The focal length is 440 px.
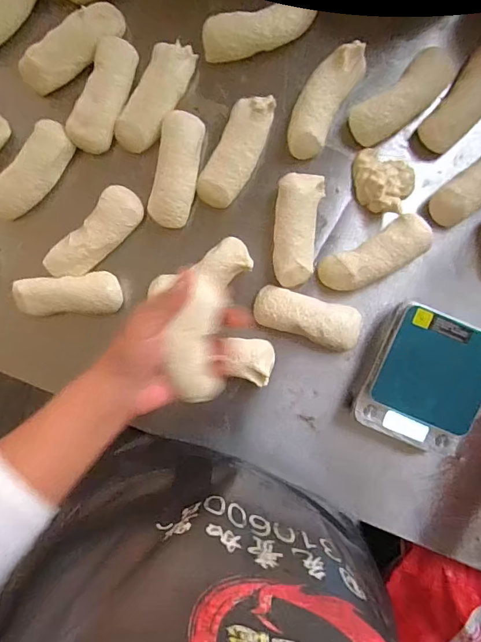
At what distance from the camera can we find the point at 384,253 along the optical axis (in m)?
0.419

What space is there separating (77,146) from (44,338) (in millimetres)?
215

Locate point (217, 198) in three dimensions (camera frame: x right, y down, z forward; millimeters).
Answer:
(-23, -123, 438)

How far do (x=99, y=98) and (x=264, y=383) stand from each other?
1.049ft

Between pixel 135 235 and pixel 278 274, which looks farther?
pixel 135 235

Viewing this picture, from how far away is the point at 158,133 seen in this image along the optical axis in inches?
17.04

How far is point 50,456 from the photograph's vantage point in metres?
0.308

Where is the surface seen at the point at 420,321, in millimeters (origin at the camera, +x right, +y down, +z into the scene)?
(167, 1, 407)

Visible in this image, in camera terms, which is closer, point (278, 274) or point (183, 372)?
point (183, 372)

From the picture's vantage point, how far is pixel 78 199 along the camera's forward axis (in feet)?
1.559

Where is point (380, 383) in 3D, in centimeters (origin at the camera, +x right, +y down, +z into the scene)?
(13.6, 6.1, 42.4)

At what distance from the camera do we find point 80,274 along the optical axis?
1.434 ft

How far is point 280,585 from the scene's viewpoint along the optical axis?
0.243m

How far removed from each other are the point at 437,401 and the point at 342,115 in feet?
0.978

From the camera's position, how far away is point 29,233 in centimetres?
47.4

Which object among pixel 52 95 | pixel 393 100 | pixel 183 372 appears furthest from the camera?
pixel 52 95

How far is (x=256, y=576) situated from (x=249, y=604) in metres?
0.025

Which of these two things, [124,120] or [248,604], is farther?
[124,120]

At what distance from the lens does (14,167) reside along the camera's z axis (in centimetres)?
43.4

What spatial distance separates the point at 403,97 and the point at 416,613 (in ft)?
1.852

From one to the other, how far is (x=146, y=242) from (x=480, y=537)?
497 millimetres

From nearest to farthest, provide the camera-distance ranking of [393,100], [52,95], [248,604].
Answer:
[248,604]
[393,100]
[52,95]

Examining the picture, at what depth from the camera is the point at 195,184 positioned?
43.9 centimetres
